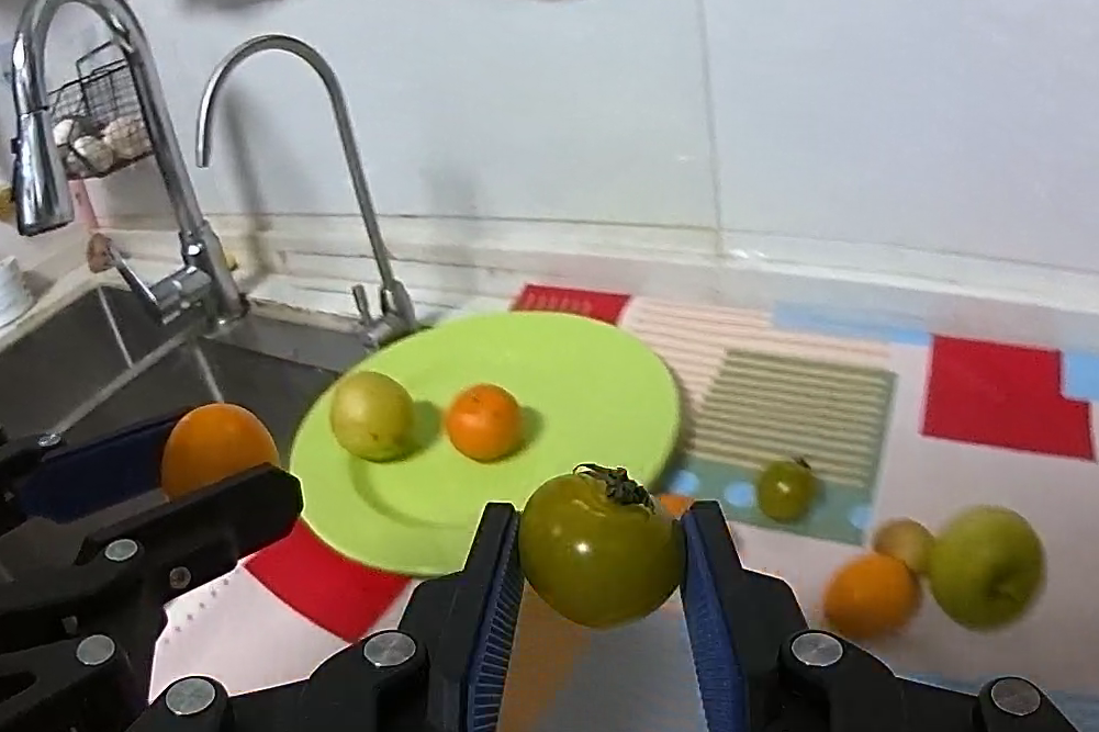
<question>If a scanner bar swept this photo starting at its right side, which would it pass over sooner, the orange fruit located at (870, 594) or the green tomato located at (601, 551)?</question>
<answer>The orange fruit.</answer>
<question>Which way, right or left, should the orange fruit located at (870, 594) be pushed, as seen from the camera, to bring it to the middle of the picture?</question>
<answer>Left.</answer>
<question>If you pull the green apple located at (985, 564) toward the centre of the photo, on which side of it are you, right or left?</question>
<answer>Left.</answer>
